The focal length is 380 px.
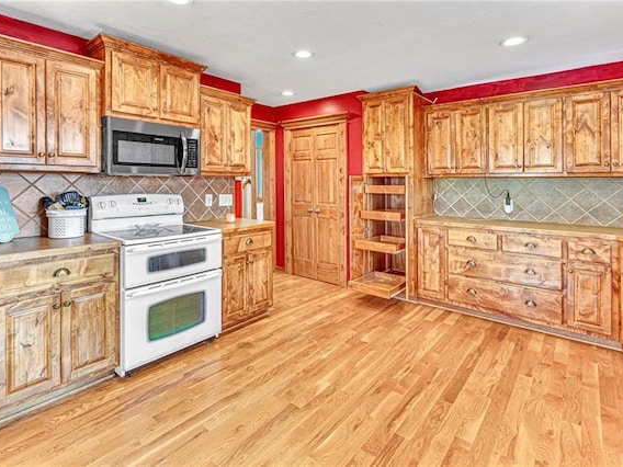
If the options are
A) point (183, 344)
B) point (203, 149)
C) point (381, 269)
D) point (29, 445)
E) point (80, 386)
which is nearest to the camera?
point (29, 445)

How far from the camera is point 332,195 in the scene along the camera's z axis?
491cm

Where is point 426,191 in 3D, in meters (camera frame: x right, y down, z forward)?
(1.31, -0.48, 4.40)

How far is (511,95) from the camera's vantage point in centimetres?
369

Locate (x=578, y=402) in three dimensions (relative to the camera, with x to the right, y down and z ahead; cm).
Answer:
(159, 101, 232)

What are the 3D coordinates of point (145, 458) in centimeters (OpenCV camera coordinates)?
(-79, 107, 178)

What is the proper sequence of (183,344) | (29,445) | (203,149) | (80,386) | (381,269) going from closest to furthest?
1. (29,445)
2. (80,386)
3. (183,344)
4. (203,149)
5. (381,269)

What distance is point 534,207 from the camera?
155 inches

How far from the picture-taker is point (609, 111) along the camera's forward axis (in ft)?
10.7

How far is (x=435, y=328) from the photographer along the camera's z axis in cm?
353

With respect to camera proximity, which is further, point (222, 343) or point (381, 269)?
point (381, 269)

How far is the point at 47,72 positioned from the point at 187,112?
1.00 m

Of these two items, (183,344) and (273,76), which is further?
(273,76)

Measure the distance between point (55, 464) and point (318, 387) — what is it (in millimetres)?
1437

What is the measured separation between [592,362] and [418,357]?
1271 mm

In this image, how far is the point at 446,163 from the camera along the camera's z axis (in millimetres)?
4144

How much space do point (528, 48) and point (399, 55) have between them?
100 centimetres

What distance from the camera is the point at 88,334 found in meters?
2.33

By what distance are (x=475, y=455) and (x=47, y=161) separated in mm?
2992

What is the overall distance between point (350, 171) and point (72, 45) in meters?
3.03

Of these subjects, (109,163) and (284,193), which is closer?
(109,163)

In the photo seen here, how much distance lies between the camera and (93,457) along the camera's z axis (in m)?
1.77

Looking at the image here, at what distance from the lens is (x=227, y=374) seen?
2.60 meters
